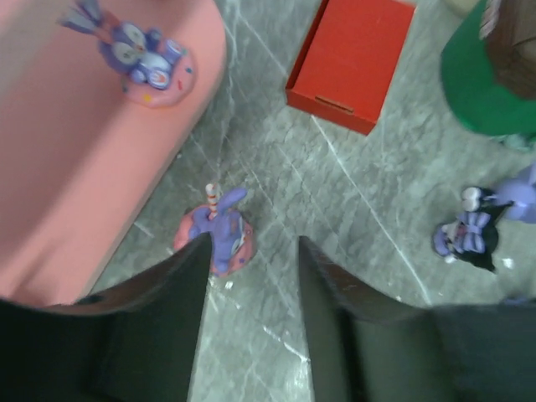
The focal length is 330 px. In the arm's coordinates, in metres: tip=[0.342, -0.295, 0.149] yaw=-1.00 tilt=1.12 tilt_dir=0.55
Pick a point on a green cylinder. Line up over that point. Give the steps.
Green cylinder: pixel (484, 105)
Where the gripper would land: (255, 261)
Offset right in the image ~ 0.188 m
Offset up in the image ~ 0.126 m
Image right, in the arm's axes = (cos(yaw), sin(yaw)) = (cos(-1.00), sin(-1.00)) = (0.540, -0.841)
Image up, in the arm's axes = (-sin(yaw), cos(yaw)) = (0.841, 0.540)
Move = offset right * image right + offset up * image up = 0.188 * (0.540, -0.841) + 0.126 * (0.841, 0.540) = (0.207, -0.090) m
Goal = tip + move = (0.342, -0.295) + (0.207, -0.090) = (0.549, -0.385) m
Distance to move = sqrt(0.207**2 + (-0.090)**2) = 0.226 m
Lined up already (within 0.02 m)? 0.226 >= 0.02, so no
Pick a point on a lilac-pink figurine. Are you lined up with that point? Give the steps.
Lilac-pink figurine: pixel (216, 218)
Where the gripper would land: (255, 261)
Offset right in the image ~ -0.029 m
Offset up in the image ~ 0.028 m
Image right, in the arm's axes = (cos(yaw), sin(yaw)) = (cos(-1.00), sin(-1.00)) = (0.540, -0.841)
Image up, in the arm's axes = (-sin(yaw), cos(yaw)) = (0.841, 0.540)
Move = offset right * image right + offset up * image up = -0.029 * (0.540, -0.841) + 0.028 * (0.841, 0.540) = (0.008, 0.040) m
Goal = tip + move = (0.342, -0.295) + (0.008, 0.040) = (0.350, -0.255) m
Distance to move = sqrt(0.008**2 + 0.040**2) = 0.041 m
Lined up (within 0.02 m)? 0.041 >= 0.02, so no
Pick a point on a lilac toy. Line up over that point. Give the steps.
Lilac toy: pixel (129, 49)
Where the gripper would land: (255, 261)
Offset right in the image ~ -0.093 m
Offset up in the image ~ 0.143 m
Image right, in the arm's axes = (cos(yaw), sin(yaw)) = (cos(-1.00), sin(-1.00)) = (0.540, -0.841)
Image up, in the arm's axes = (-sin(yaw), cos(yaw)) = (0.841, 0.540)
Move = offset right * image right + offset up * image up = -0.093 * (0.540, -0.841) + 0.143 * (0.841, 0.540) = (0.070, 0.155) m
Goal = tip + move = (0.342, -0.295) + (0.070, 0.155) = (0.412, -0.140) m
Distance to move = sqrt(0.070**2 + 0.155**2) = 0.170 m
Lined up already (within 0.02 m)? 0.170 >= 0.02, so no
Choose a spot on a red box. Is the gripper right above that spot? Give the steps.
Red box: pixel (341, 75)
Where the gripper would land: (255, 261)
Offset right in the image ~ 0.072 m
Offset up in the image ~ 0.159 m
Image right, in the arm's axes = (cos(yaw), sin(yaw)) = (cos(-1.00), sin(-1.00)) = (0.540, -0.841)
Image up, in the arm's axes = (-sin(yaw), cos(yaw)) = (0.841, 0.540)
Move = offset right * image right + offset up * image up = 0.072 * (0.540, -0.841) + 0.159 * (0.841, 0.540) = (0.173, 0.025) m
Goal = tip + move = (0.342, -0.295) + (0.173, 0.025) = (0.515, -0.270) m
Distance to move = sqrt(0.173**2 + 0.025**2) = 0.175 m
Lined up (within 0.02 m)? 0.175 >= 0.02, so no
